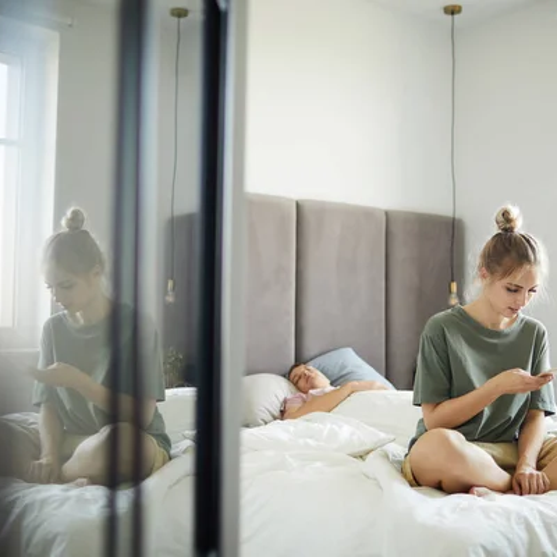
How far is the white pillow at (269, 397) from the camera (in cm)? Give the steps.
Opposite edges: (242, 392), (296, 392)
Real size ~ 19.4 cm
Size in the image = 296 - 242 = 54 px
Focal length ~ 710 px
Distance from the camera = focal length * real size / size in the image = 710 * 19.4 / 54 = 255.1 cm
